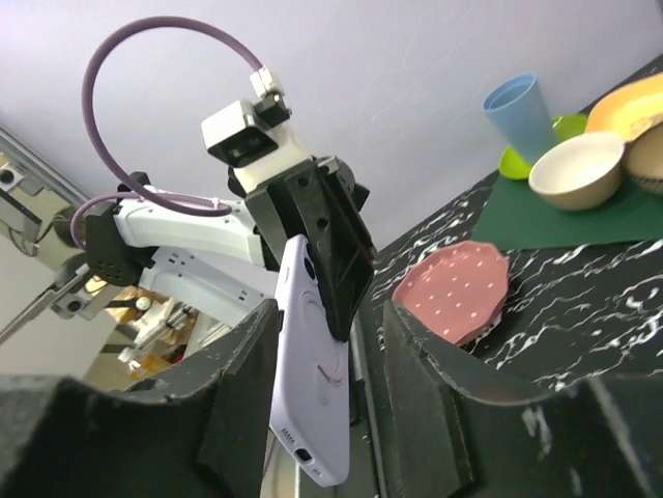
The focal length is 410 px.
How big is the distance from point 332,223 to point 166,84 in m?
0.572

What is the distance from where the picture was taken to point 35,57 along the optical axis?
0.671 m

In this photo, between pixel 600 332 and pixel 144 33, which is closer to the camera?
pixel 600 332

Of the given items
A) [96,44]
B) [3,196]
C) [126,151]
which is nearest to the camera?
[3,196]

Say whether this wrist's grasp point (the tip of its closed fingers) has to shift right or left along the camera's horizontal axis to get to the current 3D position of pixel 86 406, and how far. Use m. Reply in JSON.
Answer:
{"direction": "left", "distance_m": 0.019}

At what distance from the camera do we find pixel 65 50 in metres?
0.667

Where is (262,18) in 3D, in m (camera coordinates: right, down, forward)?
(-0.119, -0.384, 0.658)

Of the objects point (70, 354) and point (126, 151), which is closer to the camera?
point (126, 151)

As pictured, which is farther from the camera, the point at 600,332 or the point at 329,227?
the point at 600,332

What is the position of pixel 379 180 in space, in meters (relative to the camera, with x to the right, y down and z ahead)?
(0.088, -0.146, 0.811)

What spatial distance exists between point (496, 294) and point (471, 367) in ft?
1.596

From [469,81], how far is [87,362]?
253.9 centimetres

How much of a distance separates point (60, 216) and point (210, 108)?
0.369m

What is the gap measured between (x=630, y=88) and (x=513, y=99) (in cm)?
16.2

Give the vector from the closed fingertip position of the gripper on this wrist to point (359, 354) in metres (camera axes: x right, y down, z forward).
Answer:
(0.007, 0.004, -0.057)

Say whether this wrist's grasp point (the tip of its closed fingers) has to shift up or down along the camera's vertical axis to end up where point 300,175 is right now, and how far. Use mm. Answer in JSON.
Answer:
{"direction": "up", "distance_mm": 73}

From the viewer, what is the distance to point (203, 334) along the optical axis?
1.185 meters

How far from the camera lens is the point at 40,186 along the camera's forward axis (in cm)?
75.9

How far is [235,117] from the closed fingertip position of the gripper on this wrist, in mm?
177

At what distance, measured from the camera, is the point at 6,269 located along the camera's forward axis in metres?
2.104

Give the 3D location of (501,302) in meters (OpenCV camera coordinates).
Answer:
(0.211, 0.062, 0.513)

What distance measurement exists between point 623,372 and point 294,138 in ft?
1.223

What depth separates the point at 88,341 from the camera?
2438 mm

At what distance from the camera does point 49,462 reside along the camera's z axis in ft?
0.102

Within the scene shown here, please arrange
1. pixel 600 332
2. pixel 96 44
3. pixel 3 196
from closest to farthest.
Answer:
1. pixel 600 332
2. pixel 3 196
3. pixel 96 44

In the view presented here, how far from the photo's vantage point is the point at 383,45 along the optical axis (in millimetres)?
686

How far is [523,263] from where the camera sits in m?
0.561
